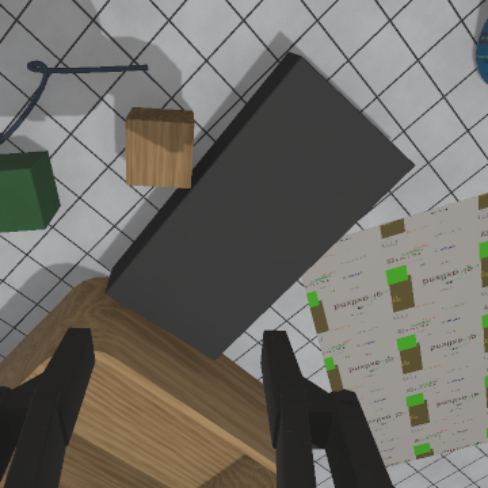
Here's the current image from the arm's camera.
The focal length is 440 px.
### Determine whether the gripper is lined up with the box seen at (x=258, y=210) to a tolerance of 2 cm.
no

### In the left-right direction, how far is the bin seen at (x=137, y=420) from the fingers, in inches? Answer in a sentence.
The side-to-side move that centers the gripper on the bin seen at (x=137, y=420) is 2.3 in to the left.

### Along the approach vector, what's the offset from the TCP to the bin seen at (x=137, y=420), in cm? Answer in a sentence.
Measured along the approach axis, the fingertips are short of the bin seen at (x=137, y=420) by 17.3 cm.

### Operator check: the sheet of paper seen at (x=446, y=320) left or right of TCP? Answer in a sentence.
The side of the gripper that the sheet of paper seen at (x=446, y=320) is on is the right.

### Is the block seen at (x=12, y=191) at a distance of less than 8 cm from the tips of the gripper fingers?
no

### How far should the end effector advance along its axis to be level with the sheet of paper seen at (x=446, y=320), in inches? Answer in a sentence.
Along where the gripper points, the separation between its tips and the sheet of paper seen at (x=446, y=320) is 7.6 in.

